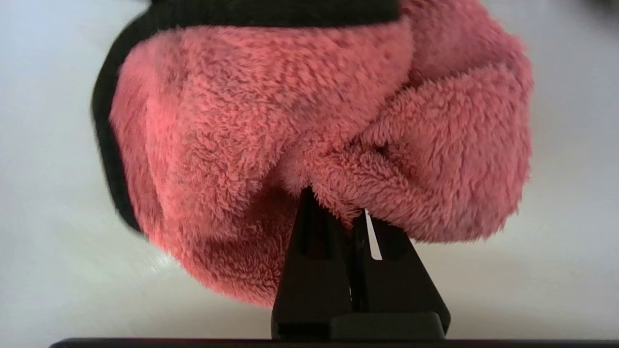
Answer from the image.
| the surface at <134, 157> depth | 5 in |
